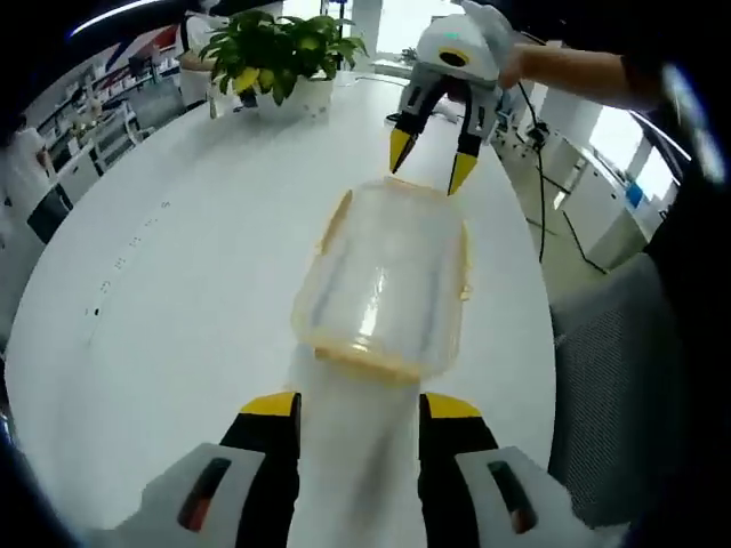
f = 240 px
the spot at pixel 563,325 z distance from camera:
24.1 cm.
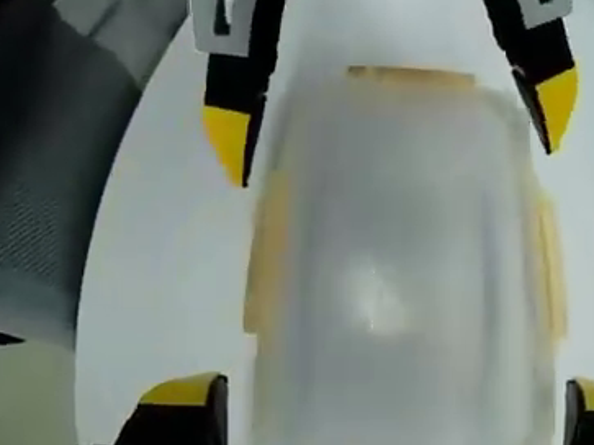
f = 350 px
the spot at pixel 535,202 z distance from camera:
18.3 cm.
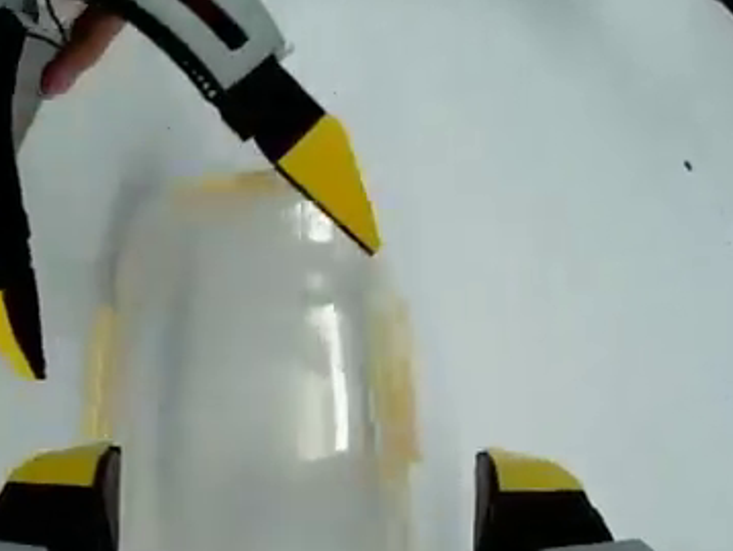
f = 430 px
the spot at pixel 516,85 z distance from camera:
33.0 cm.
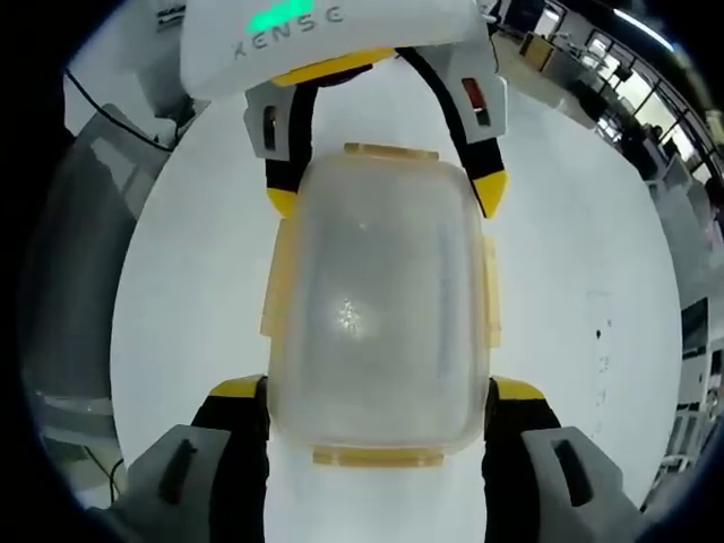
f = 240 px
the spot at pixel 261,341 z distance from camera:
17.1 cm.
